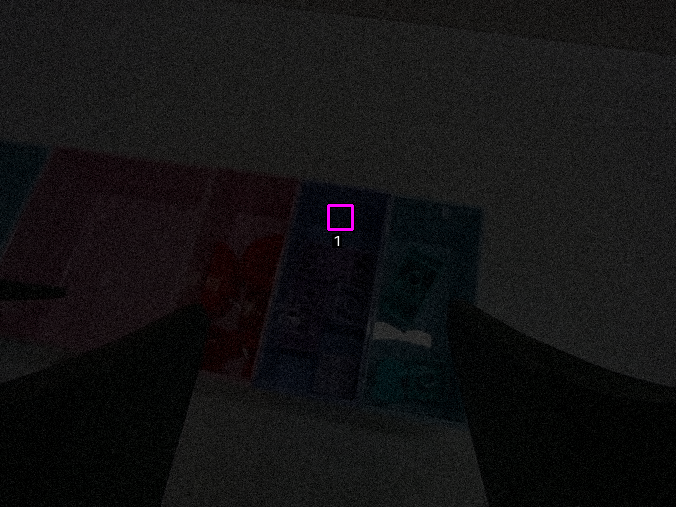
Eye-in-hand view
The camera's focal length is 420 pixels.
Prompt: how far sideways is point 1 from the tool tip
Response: right 0.7 centimetres

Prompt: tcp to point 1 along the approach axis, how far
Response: about 19.2 centimetres

